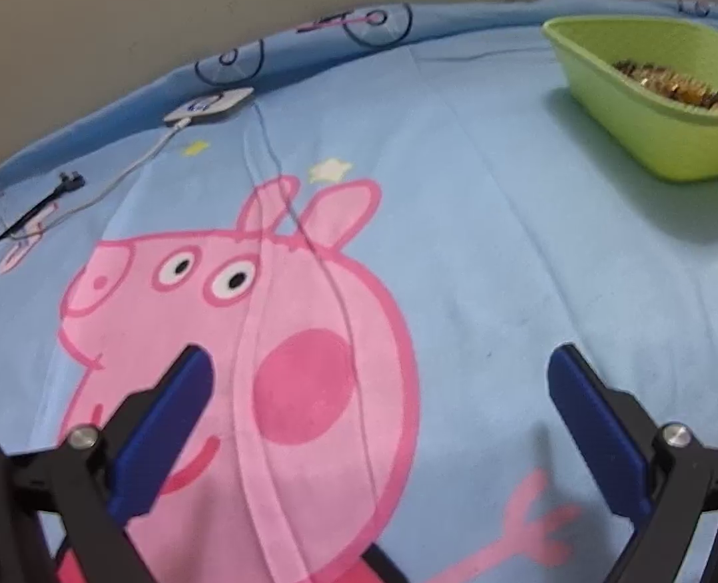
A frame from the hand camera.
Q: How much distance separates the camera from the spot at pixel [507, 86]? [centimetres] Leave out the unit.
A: 26.9
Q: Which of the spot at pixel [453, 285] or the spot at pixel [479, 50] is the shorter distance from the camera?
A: spot at pixel [453, 285]
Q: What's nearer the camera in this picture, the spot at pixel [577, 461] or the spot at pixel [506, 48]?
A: spot at pixel [577, 461]
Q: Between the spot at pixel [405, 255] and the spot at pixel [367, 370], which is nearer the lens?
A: spot at pixel [367, 370]
